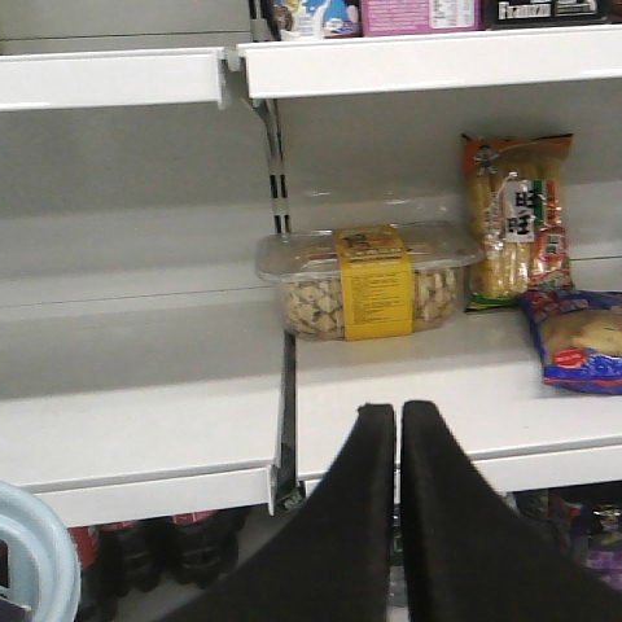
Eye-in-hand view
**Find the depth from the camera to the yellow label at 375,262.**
64.9 centimeters or so.

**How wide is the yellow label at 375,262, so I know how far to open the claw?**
7.3 centimeters

